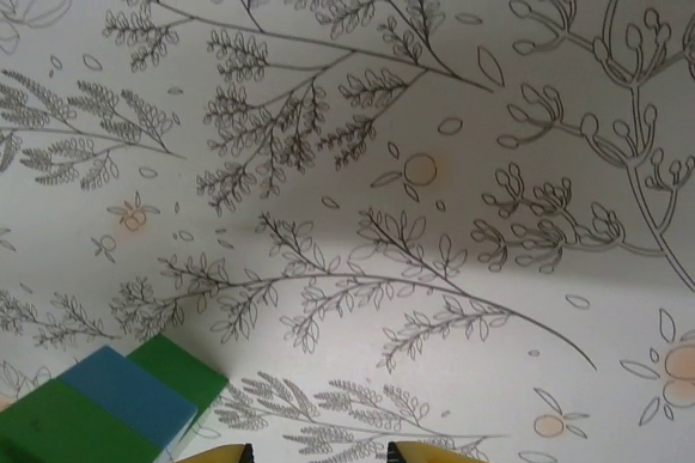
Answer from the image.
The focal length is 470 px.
> So how long's the blue lego brick?
0.039 metres
> Estimate how far from the lens the green block at (53,449) is.
0.121 metres
> How far is the green block at (53,449) to the blue lego brick at (105,377)?
0.027 metres
